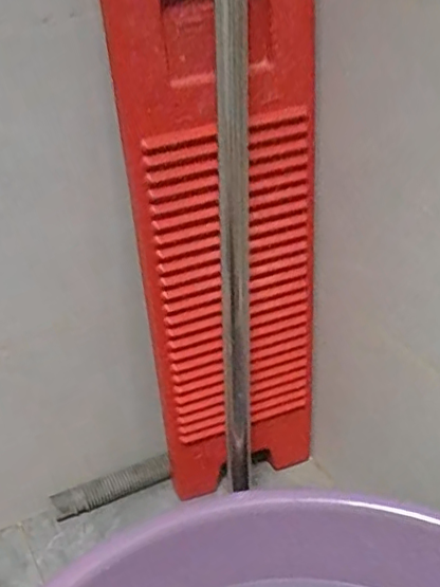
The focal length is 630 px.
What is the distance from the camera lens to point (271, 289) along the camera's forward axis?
2.278ft

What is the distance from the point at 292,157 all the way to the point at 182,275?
0.159 metres

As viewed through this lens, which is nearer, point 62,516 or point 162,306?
point 162,306

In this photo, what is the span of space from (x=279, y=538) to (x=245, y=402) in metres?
0.132

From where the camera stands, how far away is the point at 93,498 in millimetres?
794

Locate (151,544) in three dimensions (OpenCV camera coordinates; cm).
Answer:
(-6.1, 22.5, 53.8)

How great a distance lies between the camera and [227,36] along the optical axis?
0.458 metres

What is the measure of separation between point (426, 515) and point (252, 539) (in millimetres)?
156

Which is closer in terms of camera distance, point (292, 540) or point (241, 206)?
point (241, 206)

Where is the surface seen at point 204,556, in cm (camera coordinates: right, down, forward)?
(-1.3, 24.5, 55.8)

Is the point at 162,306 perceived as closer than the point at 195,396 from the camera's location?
Yes

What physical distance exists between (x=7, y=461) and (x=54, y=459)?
2.49 inches

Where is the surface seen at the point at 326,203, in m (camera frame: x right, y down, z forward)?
(0.110, -0.092, 0.691)

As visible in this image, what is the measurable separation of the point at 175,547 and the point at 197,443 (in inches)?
8.15

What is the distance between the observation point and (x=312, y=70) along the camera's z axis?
24.58 inches

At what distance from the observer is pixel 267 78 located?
0.601 meters

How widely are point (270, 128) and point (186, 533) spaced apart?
38.9 cm

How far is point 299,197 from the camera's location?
0.672 meters

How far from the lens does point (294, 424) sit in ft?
2.666

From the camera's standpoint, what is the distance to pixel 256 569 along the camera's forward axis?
0.571 meters

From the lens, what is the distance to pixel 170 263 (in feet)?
2.067

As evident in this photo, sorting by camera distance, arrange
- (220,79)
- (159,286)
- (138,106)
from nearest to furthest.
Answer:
(220,79), (138,106), (159,286)

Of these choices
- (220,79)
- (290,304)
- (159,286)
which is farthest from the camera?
(290,304)
